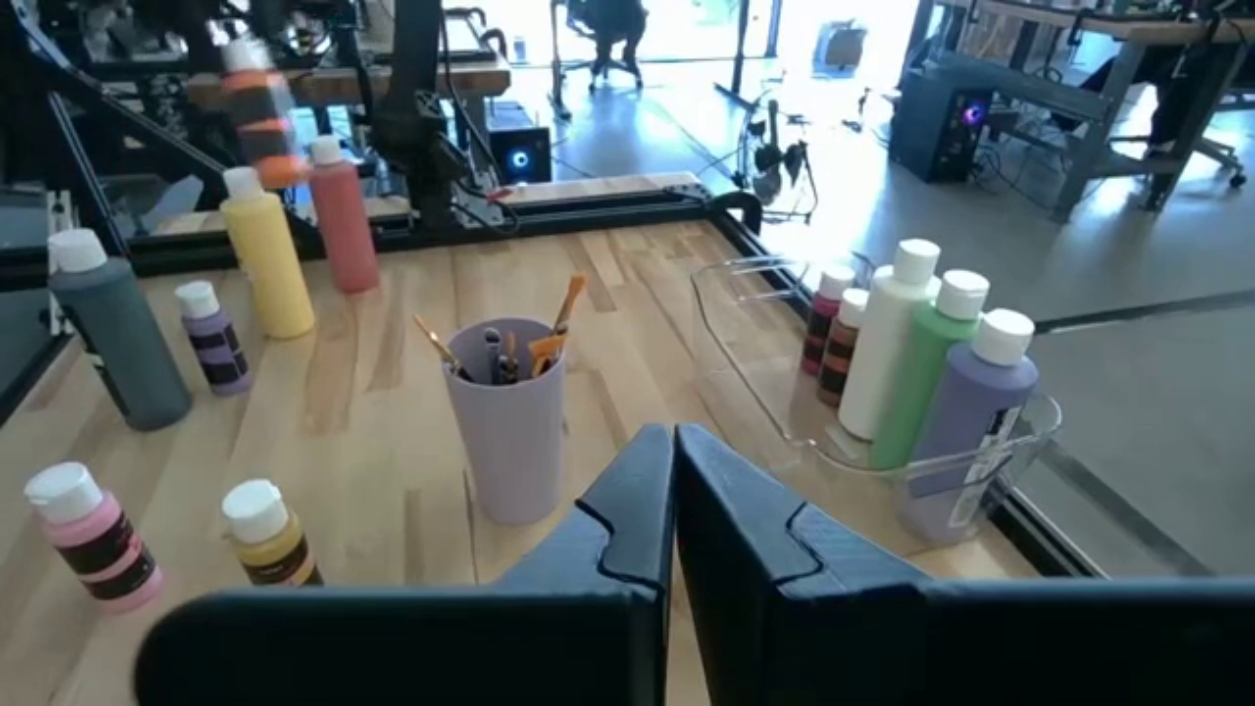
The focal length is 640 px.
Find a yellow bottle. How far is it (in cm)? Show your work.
Pixel: (255, 216)
Edges: (237, 166), (293, 335)
Apparent size = √((293 − 237)² + (335 − 166)²) = 178 px
Real size ≈ 16.4 cm
Distance = focal length × real size ÷ apparent size = 640 × 16.4 ÷ 178 = 59.0 cm
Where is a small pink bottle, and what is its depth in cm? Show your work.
Pixel: (334, 175)
Edges: (323, 135), (358, 290)
Apparent size = √((358 − 323)² + (290 − 135)²) = 159 px
Real size ≈ 16.5 cm
Distance = focal length × real size ÷ apparent size = 640 × 16.5 ÷ 159 = 66.4 cm
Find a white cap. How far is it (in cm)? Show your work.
Pixel: (63, 491)
Edges: (48, 469), (80, 518)
Apparent size = √((80 − 48)² + (518 − 469)²) = 59 px
Real size ≈ 3.2 cm
Distance = focal length × real size ÷ apparent size = 640 × 3.2 ÷ 59 = 34.7 cm
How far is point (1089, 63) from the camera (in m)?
2.983
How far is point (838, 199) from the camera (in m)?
3.042
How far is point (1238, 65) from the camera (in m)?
2.596
